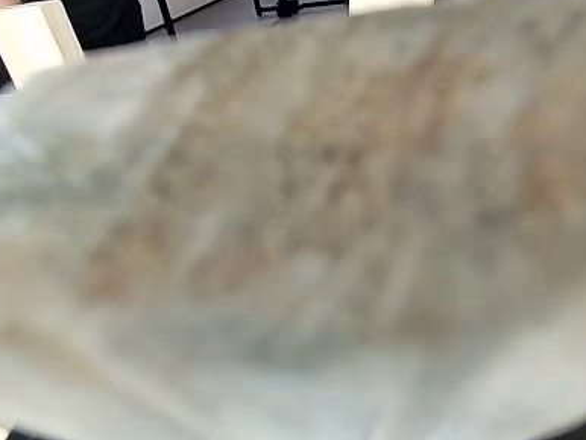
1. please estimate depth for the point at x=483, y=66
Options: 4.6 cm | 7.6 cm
7.6 cm
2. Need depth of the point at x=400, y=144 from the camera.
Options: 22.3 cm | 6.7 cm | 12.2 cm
6.7 cm
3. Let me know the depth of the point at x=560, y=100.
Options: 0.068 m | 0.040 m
0.068 m
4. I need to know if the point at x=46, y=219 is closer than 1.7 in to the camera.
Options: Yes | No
No
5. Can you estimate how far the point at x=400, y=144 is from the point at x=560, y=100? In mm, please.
25 mm
